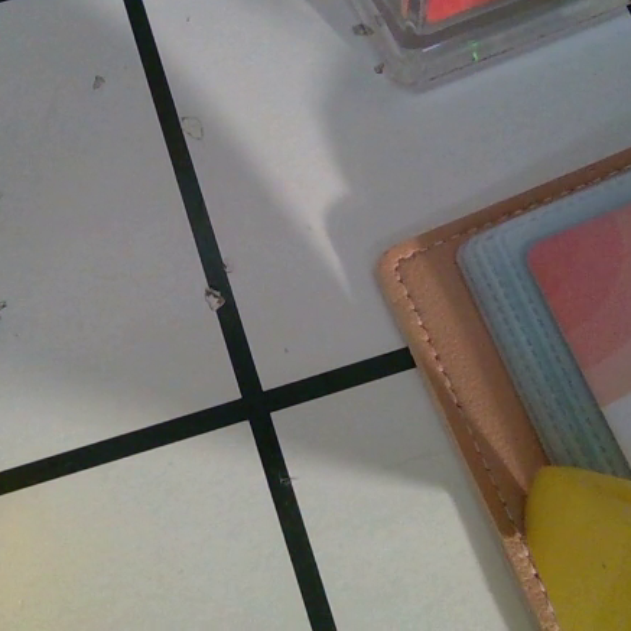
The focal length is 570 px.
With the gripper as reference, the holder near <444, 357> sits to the right.
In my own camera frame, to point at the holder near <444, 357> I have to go up.
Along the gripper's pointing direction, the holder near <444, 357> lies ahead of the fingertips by 0.6 inches.
